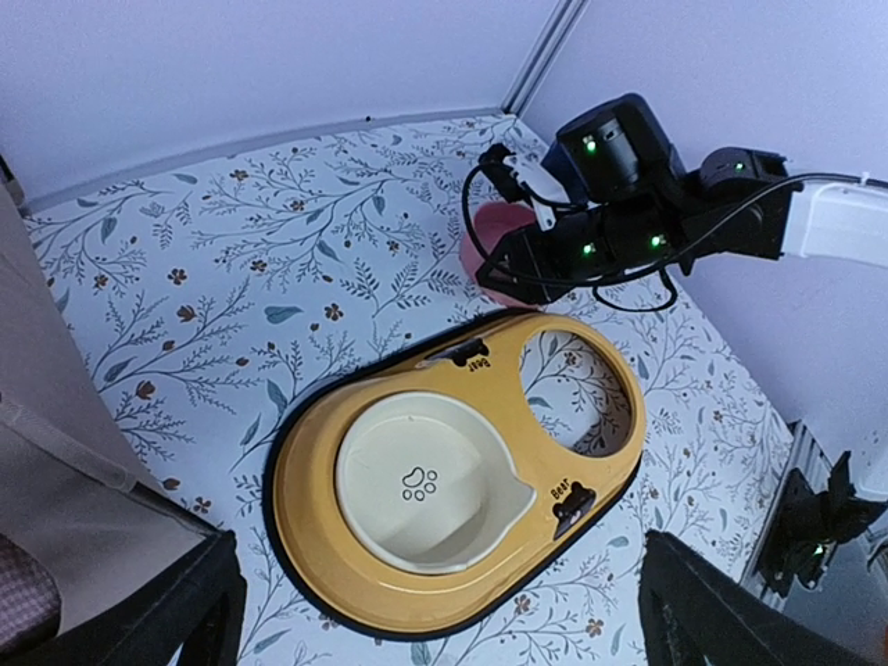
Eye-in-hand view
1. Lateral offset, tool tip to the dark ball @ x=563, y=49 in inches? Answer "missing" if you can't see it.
missing
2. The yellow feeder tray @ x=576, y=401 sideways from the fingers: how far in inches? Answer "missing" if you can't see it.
right: 5
